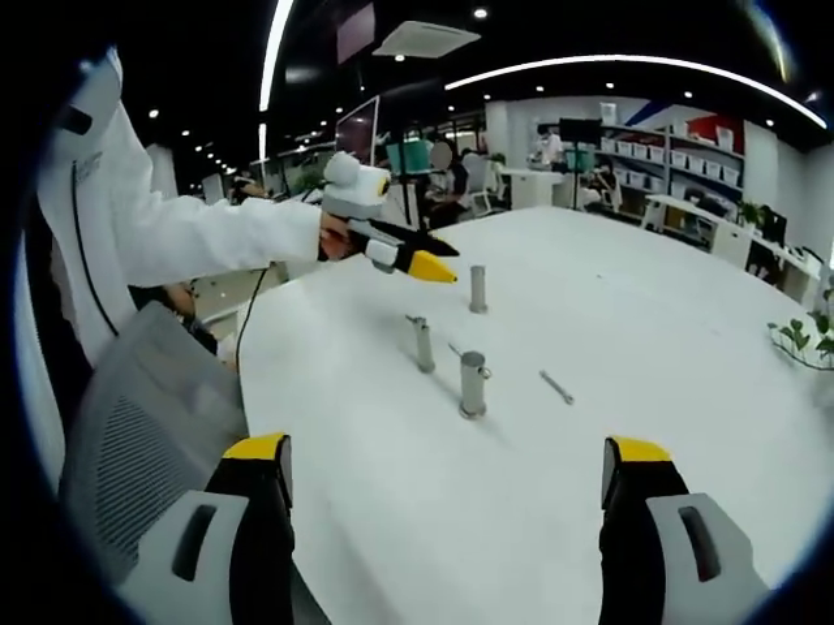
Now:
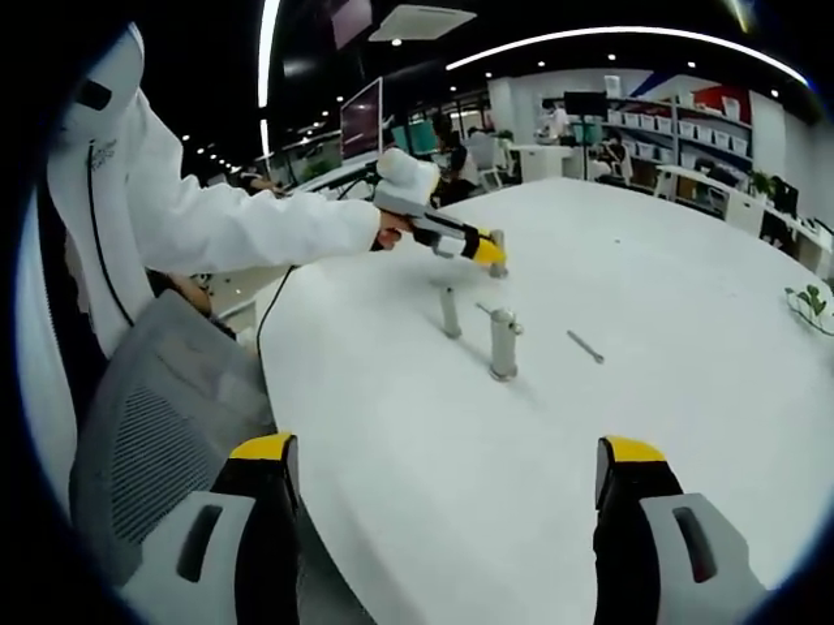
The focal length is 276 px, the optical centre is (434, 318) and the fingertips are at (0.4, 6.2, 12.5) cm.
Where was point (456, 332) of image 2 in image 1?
[430, 366]
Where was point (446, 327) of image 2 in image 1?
[420, 360]
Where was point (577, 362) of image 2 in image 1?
[548, 403]
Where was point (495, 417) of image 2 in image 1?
[463, 454]
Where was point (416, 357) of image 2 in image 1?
[388, 389]
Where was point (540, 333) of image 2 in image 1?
[512, 373]
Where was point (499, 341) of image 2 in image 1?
[469, 381]
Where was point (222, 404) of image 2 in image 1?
[201, 417]
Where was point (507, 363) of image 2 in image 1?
[476, 402]
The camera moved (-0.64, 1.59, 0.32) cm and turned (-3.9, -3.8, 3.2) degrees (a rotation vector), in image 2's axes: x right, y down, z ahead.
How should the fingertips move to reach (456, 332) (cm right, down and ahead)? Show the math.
Same point in image 1: (430, 366)
Lens distortion: small
Without the rotation = (430, 366) rotated by (3.9, 3.8, -3.2) degrees = (450, 347)
Parallax in y = 347 - 332 = 15 px
Pixels from centre = 347 - 318 = 29 px
Depth = (focal length * move down - pixels from centre * move ahead) / parallax = (276 * 1.59 - 29 * 0.32) / 15 = (438.84 - 9.28) / 15 = 429.56 / 15 = 28.6 cm
Right of the camera = (x - centre x) * depth / focal length = (456 - 434) * 28.6 / 276 = 2.3 cm
Down from the camera = (y - centre y) * depth / focal length = (332 - 318) * 28.6 / 276 = 1.5 cm
From the fingertips = (right, down, depth) - fingertips = (2.3, 1.5, 28.6) - (0.4, 6.2, 12.5) = (1.9, -4.7, 16.1) cm
Is that point where the fingertips would close? no
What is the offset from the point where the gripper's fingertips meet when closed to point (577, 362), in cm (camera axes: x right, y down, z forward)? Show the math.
Same point in image 1: (548, 403)
Lens distortion: too large to triangulate
Depth ~ 23.0 cm
Right of the camera ~ 13.4 cm
Down from the camera ~ 4.1 cm
From the fingertips = (right, down, depth) - fingertips = (13.4, 4.1, 23.0) - (0.4, 6.2, 12.5) = (13.0, -2.1, 10.5) cm
Is that point where the fingertips would close? no
